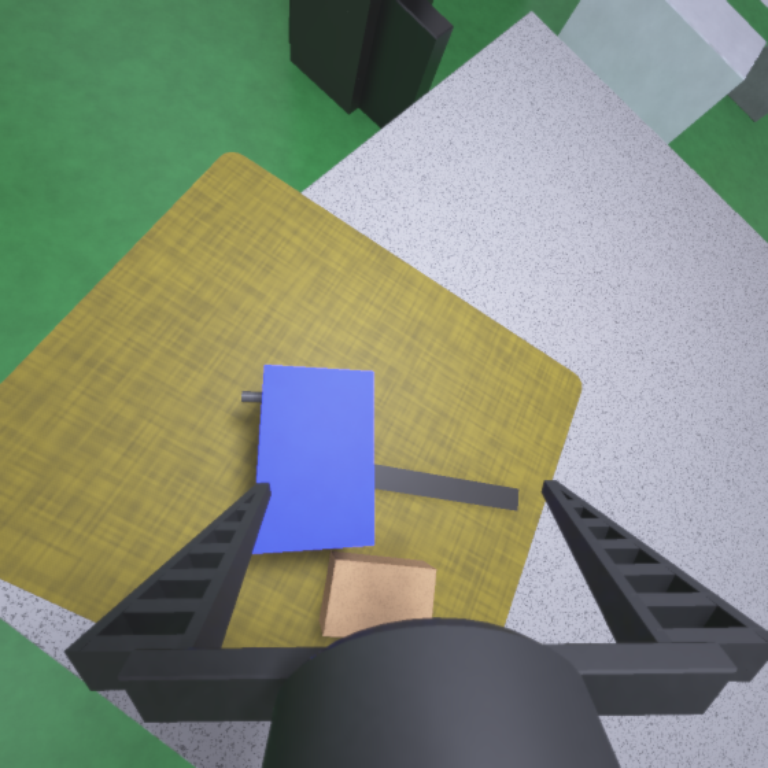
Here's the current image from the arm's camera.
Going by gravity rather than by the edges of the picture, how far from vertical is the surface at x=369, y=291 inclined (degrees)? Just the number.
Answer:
90
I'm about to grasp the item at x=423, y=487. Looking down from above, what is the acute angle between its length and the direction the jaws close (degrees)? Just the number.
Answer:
10
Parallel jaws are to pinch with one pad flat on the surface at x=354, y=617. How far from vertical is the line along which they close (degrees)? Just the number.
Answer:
0
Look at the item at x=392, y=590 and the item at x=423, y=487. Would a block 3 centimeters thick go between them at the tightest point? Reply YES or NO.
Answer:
YES
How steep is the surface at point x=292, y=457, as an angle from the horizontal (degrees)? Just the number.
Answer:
0
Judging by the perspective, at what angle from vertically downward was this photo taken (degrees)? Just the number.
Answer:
20
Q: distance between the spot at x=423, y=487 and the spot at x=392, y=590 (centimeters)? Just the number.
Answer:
9
